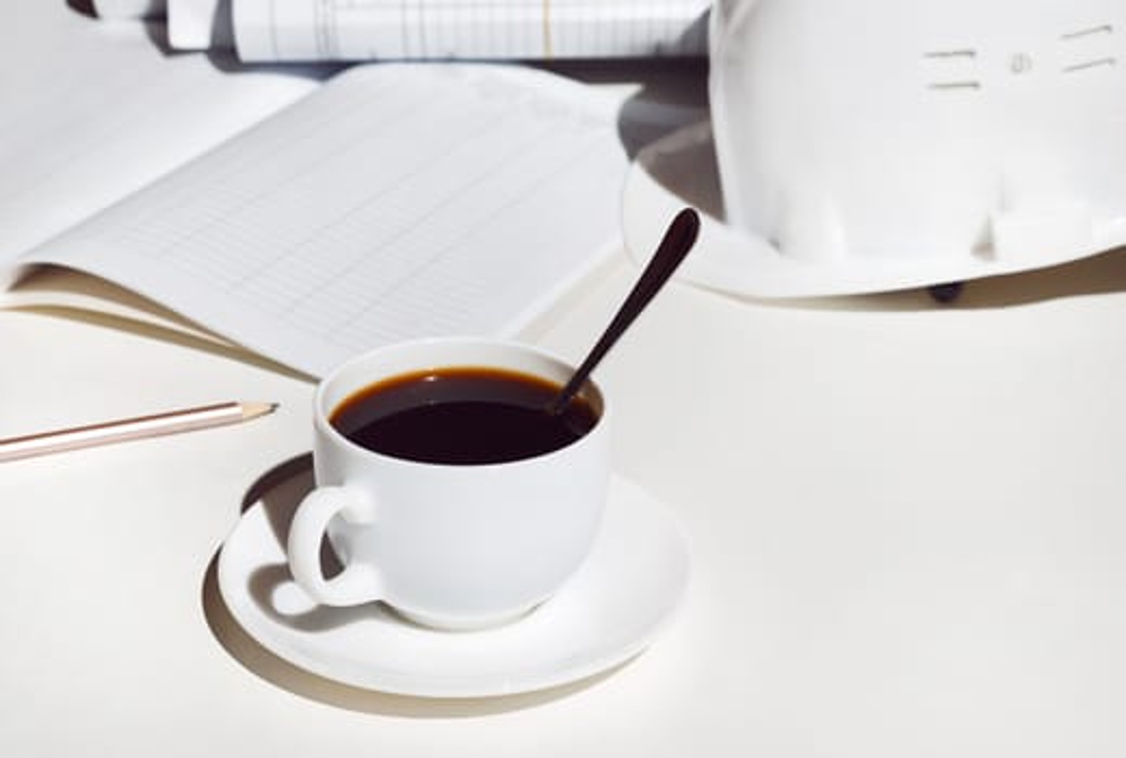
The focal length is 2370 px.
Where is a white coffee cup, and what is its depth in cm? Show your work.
Pixel: (447, 505)
Edge pixels: (293, 523), (607, 486)
Apparent span = sqrt((607 - 293)**2 + (523 - 486)**2) = 316 px
Real span ~ 9.3 cm
Depth = focal length * real span / apparent span = 2370 * 9.3 / 316 = 69.8 cm
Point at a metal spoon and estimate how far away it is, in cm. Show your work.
Pixel: (637, 299)
Edge pixels: (553, 414), (698, 215)
Apparent span = sqrt((698 - 553)**2 + (414 - 215)**2) = 246 px
Real span ~ 8.0 cm
Depth = focal length * real span / apparent span = 2370 * 8.0 / 246 = 77.1 cm
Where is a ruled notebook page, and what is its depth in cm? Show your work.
Pixel: (375, 213)
Edge pixels: (33, 260), (622, 165)
Apparent span = sqrt((622 - 33)**2 + (260 - 165)**2) = 597 px
Real span ~ 24.7 cm
Depth = focal length * real span / apparent span = 2370 * 24.7 / 597 = 98.1 cm
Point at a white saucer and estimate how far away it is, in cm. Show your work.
Pixel: (466, 659)
Edge pixels: (237, 620), (678, 603)
Apparent span = sqrt((678 - 237)**2 + (620 - 603)**2) = 441 px
Real span ~ 13.3 cm
Depth = focal length * real span / apparent span = 2370 * 13.3 / 441 = 71.5 cm
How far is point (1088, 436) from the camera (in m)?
0.845
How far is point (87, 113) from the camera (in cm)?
107.5
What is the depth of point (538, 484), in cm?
69.0
